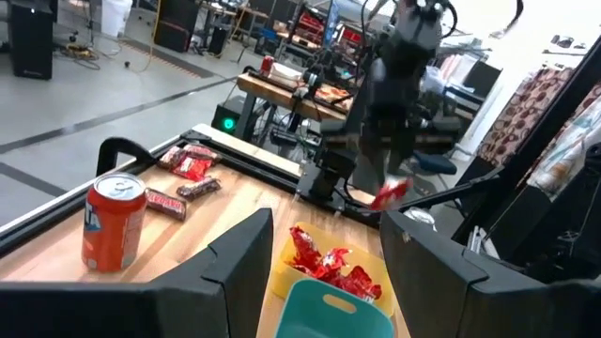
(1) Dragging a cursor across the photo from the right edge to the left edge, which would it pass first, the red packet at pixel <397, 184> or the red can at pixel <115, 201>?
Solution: the red packet
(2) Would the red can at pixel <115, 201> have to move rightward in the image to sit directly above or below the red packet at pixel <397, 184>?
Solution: yes
